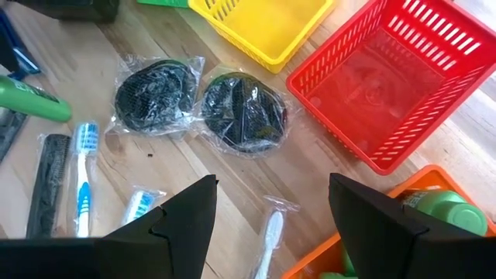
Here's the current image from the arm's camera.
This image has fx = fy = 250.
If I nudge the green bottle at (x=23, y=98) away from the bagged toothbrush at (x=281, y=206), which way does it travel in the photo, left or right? Left.
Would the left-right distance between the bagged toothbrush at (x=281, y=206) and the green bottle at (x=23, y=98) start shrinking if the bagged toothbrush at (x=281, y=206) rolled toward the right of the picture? No.
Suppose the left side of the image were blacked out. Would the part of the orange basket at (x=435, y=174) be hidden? No.
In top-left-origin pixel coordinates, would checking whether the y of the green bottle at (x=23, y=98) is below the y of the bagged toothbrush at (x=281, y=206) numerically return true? Yes.
